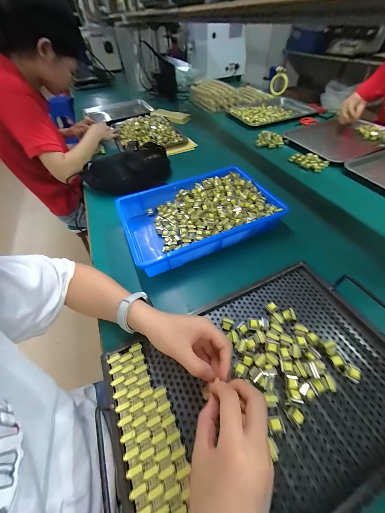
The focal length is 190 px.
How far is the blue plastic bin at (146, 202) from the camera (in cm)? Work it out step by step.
Edges: (131, 254), (286, 205)
Real size ~ 42.3 cm
Apparent size = sqrt((286 - 131)**2 + (254 - 205)**2) = 163 px
Distance = focal length * real size / apparent size = 190 * 42.3 / 163 = 49.3 cm
